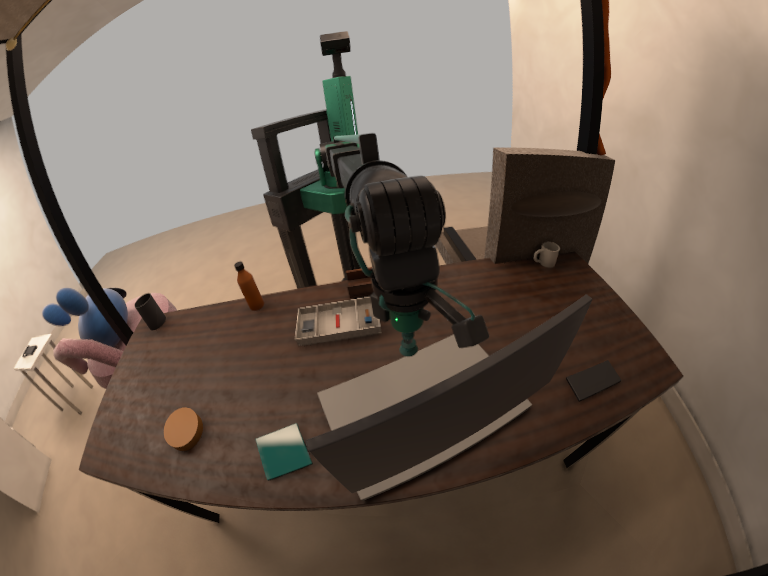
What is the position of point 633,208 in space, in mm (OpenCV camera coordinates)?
(1549, -494, 1285)

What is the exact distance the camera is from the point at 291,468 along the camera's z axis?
50.8 centimetres

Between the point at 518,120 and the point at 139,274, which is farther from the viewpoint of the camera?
the point at 139,274

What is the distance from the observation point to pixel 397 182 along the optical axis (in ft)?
0.77

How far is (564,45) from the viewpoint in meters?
1.31

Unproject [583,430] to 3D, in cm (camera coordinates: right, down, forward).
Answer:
(45.2, 32.3, 49.4)

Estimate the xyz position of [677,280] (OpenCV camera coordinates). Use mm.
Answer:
(1638, -42, 1026)

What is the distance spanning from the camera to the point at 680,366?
3.302 feet

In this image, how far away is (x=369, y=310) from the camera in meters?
0.87

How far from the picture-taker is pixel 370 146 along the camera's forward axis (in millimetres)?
334

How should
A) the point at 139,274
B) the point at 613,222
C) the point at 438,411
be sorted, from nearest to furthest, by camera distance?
1. the point at 438,411
2. the point at 613,222
3. the point at 139,274

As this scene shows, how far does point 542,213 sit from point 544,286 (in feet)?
0.82

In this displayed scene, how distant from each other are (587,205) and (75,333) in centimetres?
476.6

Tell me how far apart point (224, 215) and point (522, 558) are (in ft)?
16.25

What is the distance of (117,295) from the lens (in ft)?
3.98

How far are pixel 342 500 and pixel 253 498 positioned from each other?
195mm

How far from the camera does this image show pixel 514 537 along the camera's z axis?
81.5 cm

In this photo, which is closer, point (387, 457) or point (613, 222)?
point (387, 457)

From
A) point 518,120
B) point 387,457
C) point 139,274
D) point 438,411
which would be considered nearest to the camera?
point 438,411

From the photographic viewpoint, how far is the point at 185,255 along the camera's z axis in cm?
306.8

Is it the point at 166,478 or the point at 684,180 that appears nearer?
the point at 166,478

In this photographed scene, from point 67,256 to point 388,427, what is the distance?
1466 mm

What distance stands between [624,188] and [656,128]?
475 mm
